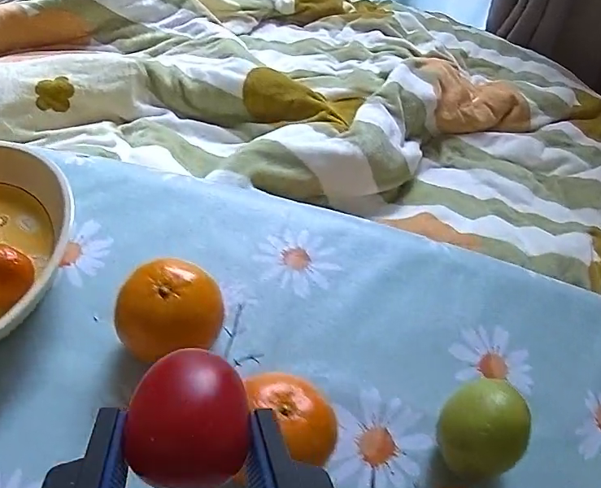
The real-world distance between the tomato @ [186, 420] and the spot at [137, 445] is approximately 0.012m.
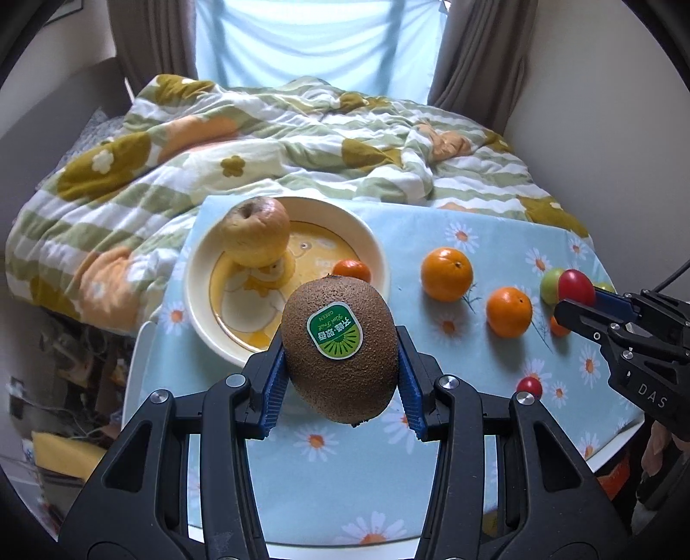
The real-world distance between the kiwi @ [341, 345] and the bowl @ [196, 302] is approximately 0.186m.
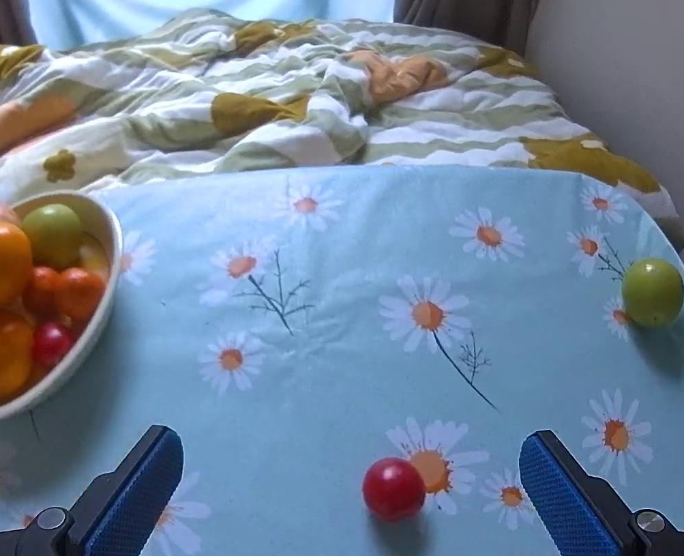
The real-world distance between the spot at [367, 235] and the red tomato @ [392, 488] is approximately 0.188m.
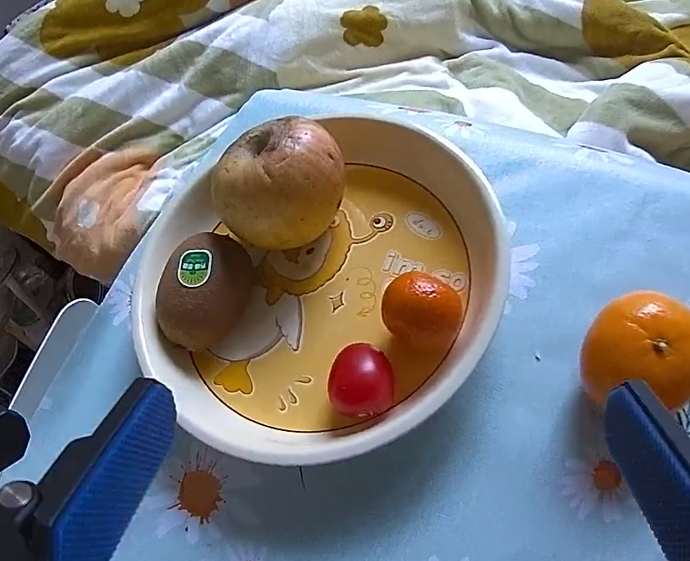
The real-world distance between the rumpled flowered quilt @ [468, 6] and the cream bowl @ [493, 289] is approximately 0.539m.
